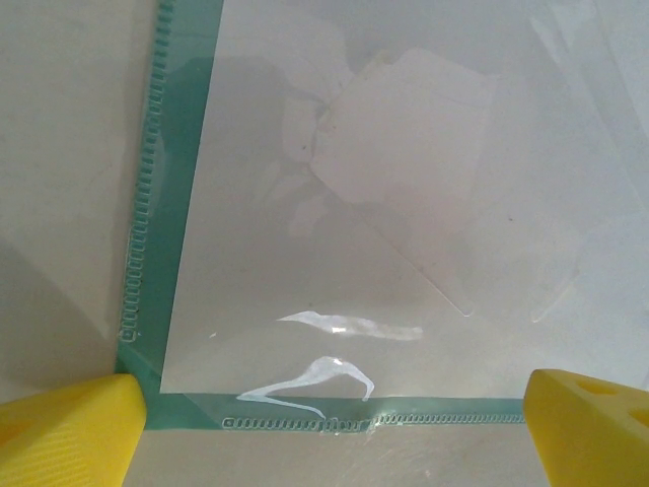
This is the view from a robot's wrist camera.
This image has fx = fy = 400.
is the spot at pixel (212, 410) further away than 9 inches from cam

no

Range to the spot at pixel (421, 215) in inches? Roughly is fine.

4 inches

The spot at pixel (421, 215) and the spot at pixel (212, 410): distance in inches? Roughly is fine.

3 inches

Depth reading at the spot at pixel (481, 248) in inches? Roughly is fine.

4 inches

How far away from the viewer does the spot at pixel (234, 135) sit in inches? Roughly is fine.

3 inches

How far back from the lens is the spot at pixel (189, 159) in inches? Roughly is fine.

3 inches

